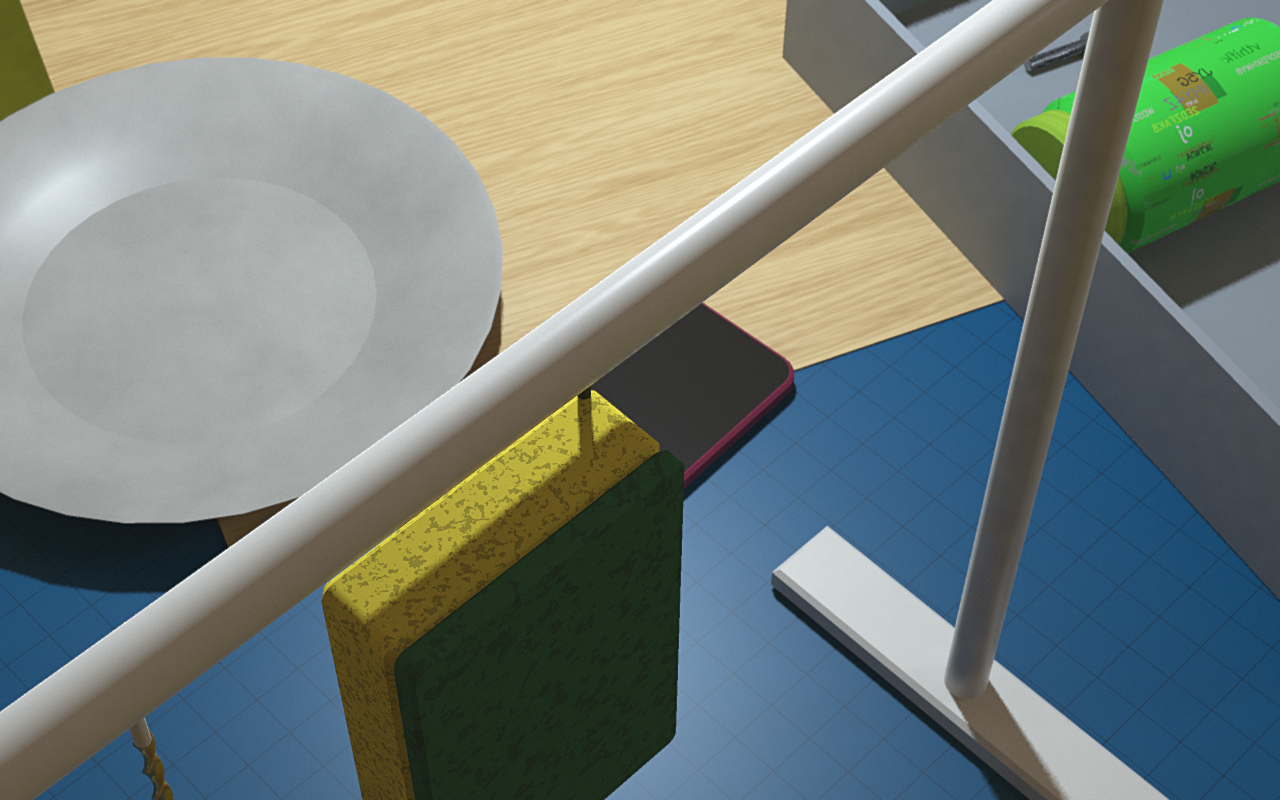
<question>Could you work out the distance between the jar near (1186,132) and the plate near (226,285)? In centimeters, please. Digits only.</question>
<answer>39.2</answer>
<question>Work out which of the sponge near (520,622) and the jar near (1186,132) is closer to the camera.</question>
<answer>sponge</answer>
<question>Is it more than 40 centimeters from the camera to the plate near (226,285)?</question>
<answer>yes</answer>
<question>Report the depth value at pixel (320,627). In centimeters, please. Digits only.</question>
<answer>79.0</answer>
